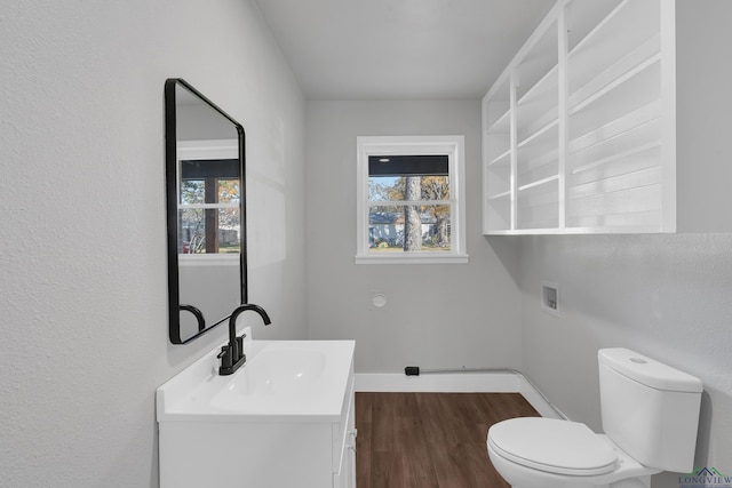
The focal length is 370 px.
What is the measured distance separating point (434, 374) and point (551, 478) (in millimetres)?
1762

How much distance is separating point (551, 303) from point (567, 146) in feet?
4.29

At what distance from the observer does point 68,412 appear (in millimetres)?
734

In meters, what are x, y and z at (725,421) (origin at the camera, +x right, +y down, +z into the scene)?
(1.26, 0.62, 1.29)

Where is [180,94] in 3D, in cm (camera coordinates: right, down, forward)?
(-57, -46, 113)

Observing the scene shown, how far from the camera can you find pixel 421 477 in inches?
81.5

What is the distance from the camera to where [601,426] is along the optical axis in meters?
2.03

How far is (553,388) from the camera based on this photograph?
2592mm

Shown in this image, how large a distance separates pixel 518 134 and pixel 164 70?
219 cm

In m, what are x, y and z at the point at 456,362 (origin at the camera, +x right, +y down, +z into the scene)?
(0.78, 1.02, 3.18)

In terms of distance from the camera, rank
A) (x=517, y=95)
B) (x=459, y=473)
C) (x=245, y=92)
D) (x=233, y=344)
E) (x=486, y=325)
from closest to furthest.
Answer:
1. (x=233, y=344)
2. (x=245, y=92)
3. (x=459, y=473)
4. (x=517, y=95)
5. (x=486, y=325)

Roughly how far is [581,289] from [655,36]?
4.36 feet

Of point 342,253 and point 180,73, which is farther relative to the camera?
point 342,253

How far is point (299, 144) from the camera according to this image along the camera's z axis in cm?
287

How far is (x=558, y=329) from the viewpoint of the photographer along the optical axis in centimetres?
249

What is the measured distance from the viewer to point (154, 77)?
103cm

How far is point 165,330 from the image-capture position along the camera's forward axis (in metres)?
1.08

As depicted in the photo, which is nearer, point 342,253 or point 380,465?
point 380,465

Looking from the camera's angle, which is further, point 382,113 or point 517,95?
point 382,113

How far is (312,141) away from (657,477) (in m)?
2.99

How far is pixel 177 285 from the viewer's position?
1.11m

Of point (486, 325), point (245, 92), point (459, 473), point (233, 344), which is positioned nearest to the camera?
point (233, 344)

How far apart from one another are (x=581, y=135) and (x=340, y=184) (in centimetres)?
187
